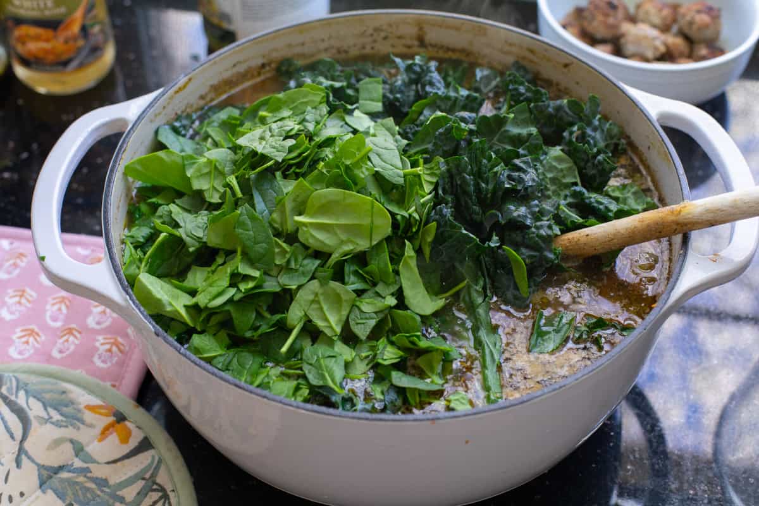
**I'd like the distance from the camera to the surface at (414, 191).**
Approximately 24 inches.

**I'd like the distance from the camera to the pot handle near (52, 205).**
Approximately 23 inches.

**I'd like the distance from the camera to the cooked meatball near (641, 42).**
Approximately 32 inches.

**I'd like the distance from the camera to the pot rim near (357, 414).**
Approximately 20 inches.

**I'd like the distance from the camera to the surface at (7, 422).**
Approximately 25 inches.

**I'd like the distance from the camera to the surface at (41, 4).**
Approximately 31 inches.

